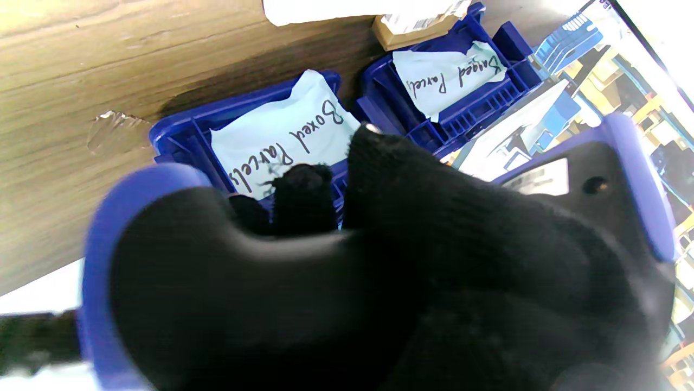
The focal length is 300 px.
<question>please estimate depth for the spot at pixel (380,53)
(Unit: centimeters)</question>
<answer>The estimated depth of the spot at pixel (380,53) from the camera is 36.8 centimeters.</answer>
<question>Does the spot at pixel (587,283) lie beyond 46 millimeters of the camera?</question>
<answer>yep</answer>
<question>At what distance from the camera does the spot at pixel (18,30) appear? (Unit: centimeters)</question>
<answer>The spot at pixel (18,30) is at a depth of 14.1 centimeters.</answer>
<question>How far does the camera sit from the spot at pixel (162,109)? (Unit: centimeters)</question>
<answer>Measured from the camera, the spot at pixel (162,109) is 24.3 centimeters away.</answer>
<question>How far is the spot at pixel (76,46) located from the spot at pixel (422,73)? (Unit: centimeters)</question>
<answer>As the crow flies, the spot at pixel (76,46) to the spot at pixel (422,73) is 32.4 centimeters.</answer>
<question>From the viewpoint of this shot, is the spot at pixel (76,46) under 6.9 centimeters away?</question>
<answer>nope</answer>
